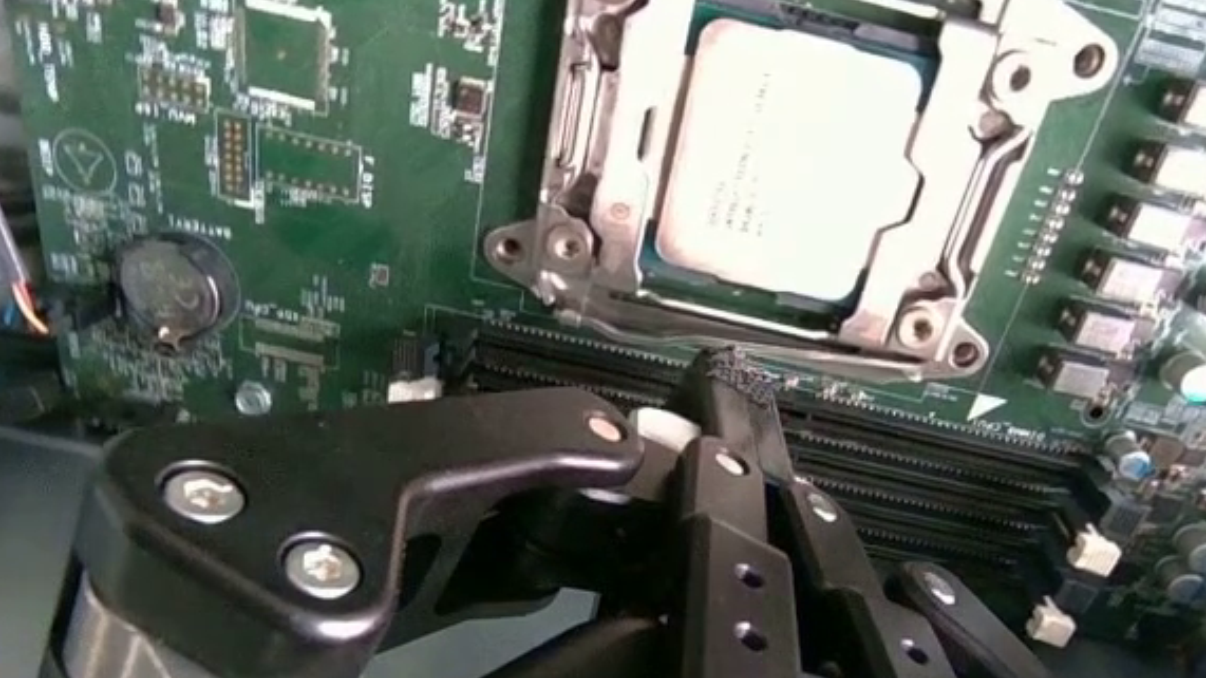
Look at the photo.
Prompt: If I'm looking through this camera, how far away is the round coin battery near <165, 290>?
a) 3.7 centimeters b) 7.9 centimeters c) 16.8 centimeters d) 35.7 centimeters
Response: c

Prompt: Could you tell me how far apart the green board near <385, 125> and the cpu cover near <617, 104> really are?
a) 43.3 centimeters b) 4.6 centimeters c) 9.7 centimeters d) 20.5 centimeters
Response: b

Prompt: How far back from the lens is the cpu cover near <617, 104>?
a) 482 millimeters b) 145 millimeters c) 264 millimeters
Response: b

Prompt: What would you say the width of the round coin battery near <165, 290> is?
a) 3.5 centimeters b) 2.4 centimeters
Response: b

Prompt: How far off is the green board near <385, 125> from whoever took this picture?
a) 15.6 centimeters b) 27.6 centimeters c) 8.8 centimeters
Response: a

